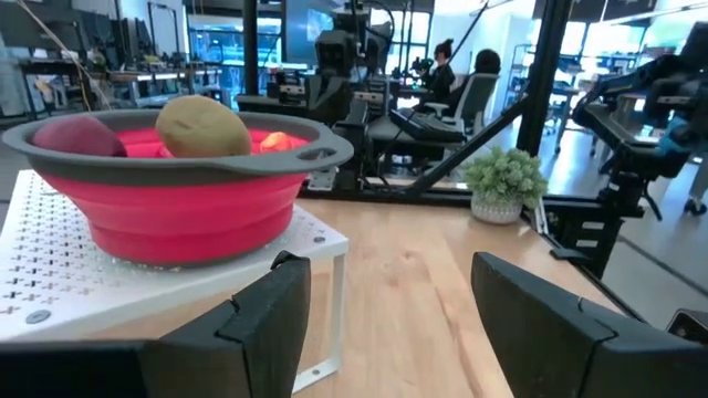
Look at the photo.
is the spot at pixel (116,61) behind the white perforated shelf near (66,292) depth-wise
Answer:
yep
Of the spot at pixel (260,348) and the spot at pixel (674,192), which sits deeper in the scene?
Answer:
the spot at pixel (674,192)
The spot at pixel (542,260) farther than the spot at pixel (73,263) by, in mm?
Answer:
335 millimetres
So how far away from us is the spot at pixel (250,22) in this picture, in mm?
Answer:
1181 millimetres
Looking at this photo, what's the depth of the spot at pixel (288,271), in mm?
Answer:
91 millimetres
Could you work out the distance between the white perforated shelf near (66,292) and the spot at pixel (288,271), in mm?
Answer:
186 millimetres
